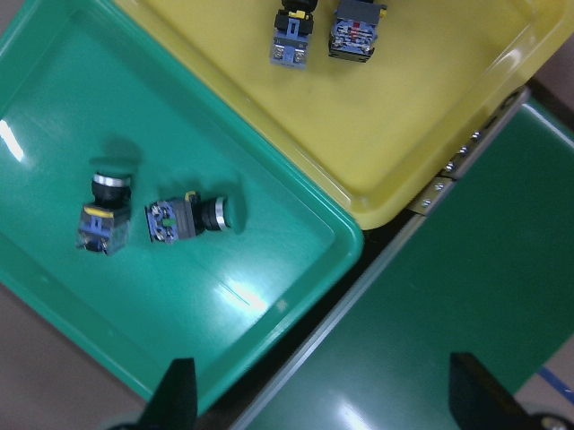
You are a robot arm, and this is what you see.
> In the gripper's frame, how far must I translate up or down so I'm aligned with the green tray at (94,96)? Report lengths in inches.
5.4 inches up
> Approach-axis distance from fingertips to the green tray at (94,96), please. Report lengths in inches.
8.3 inches
